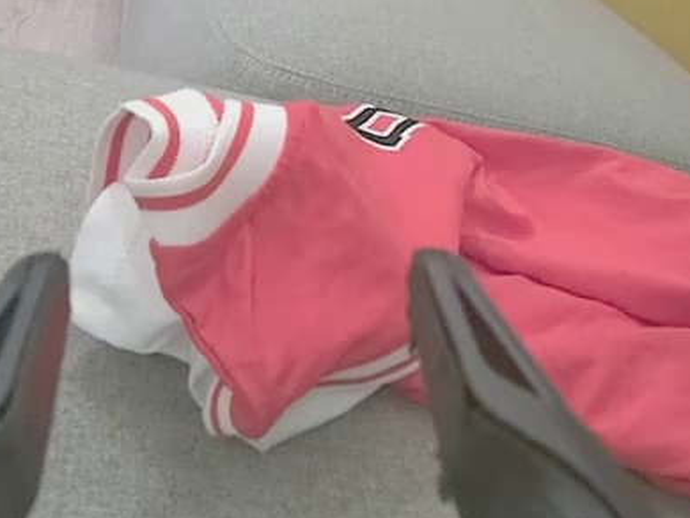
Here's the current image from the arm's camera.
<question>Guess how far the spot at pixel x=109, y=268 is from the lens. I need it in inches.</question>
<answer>9 in.</answer>
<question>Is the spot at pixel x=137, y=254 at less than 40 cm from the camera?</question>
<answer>Yes</answer>
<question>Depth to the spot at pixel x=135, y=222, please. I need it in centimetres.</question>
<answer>Roughly 21 cm.</answer>
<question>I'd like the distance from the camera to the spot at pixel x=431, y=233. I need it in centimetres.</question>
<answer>Close to 28 cm.</answer>
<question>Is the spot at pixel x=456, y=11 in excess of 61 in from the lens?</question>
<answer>No</answer>
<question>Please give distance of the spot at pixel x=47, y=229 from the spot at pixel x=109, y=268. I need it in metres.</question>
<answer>I'd say 0.07 m.</answer>
